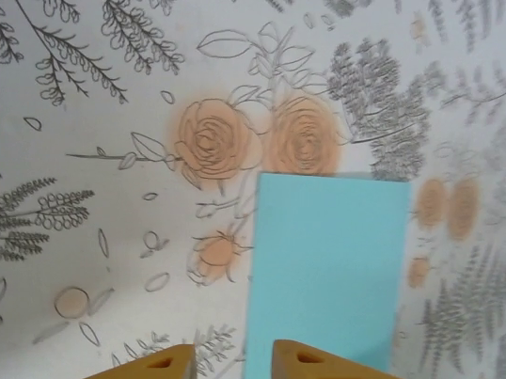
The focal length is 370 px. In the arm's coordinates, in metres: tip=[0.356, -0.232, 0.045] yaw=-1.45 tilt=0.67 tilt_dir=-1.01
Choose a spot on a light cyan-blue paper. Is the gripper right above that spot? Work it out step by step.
Light cyan-blue paper: at (331, 233)
Going straight down, the gripper lands at: (171, 314)
Offset right in the picture: about 0.077 m
Offset up in the picture: about 0.016 m
Picture right, in the arm's axes = (cos(yaw), sin(yaw)) = (cos(-1.45), sin(-1.45)) = (0.121, -0.993)
Picture up, in the arm's axes = (-sin(yaw), cos(yaw)) = (0.993, 0.121)
Move = offset right * picture right + offset up * picture up = 0.077 * (0.121, -0.993) + 0.016 * (0.993, 0.121) = (0.025, -0.075) m
Target = tip + move = (0.356, -0.232) + (0.025, -0.075) = (0.381, -0.307) m
Length of the move = sqrt(0.025^2 + (-0.075)^2) = 0.079 m
Lined up (within 0.02 m)? 0.079 >= 0.02, so no
